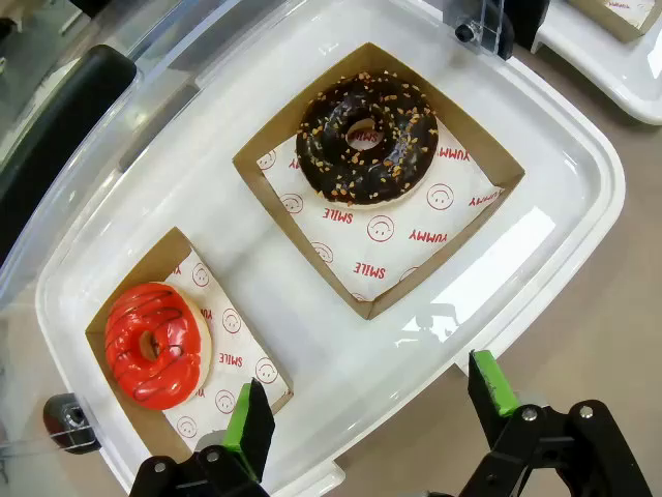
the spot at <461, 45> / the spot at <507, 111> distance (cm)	6
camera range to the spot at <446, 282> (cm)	22
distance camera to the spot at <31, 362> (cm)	31
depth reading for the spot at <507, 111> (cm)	22
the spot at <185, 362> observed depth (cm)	23
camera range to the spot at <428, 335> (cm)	22
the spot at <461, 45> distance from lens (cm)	23
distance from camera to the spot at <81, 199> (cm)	28
